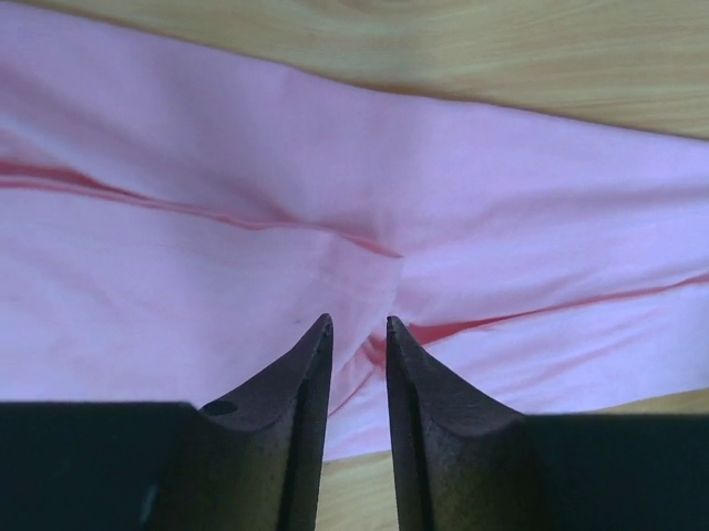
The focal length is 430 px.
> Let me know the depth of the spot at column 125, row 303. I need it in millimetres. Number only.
178
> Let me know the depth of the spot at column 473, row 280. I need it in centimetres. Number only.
23.2
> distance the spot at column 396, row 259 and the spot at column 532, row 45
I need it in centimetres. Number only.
11.0
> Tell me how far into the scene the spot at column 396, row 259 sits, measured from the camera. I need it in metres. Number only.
0.209
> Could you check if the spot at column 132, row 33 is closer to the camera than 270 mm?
Yes
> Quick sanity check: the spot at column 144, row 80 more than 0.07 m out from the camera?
Yes
